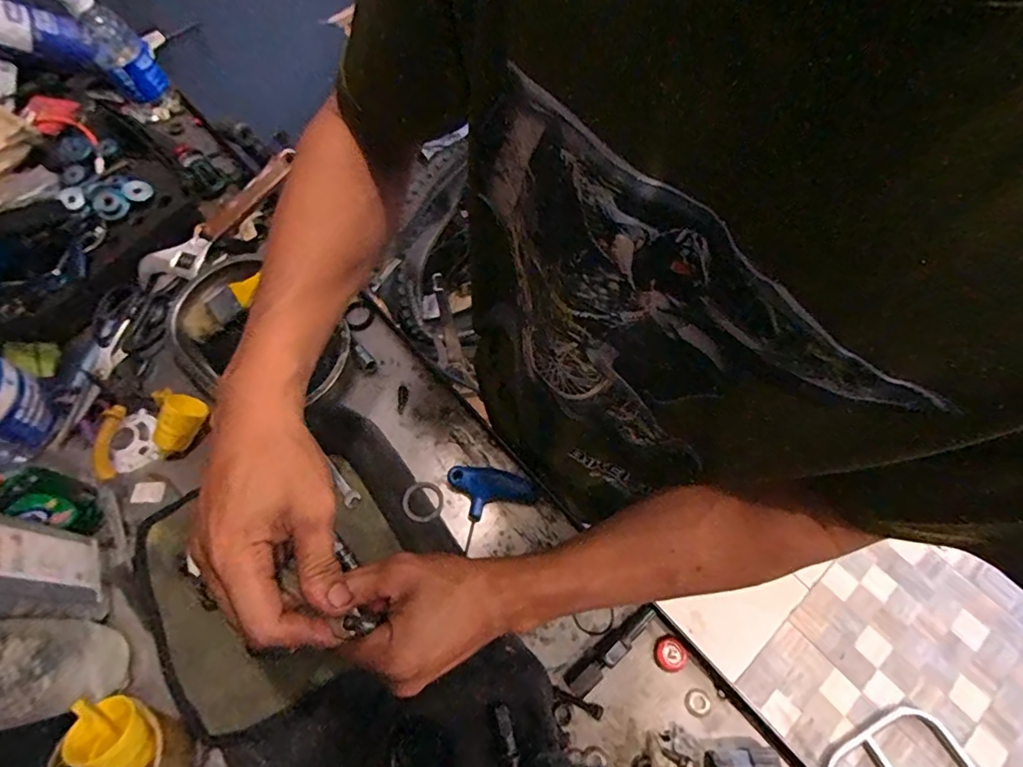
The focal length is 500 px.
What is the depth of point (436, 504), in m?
0.488
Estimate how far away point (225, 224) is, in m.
0.606
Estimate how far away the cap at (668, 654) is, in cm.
43.1
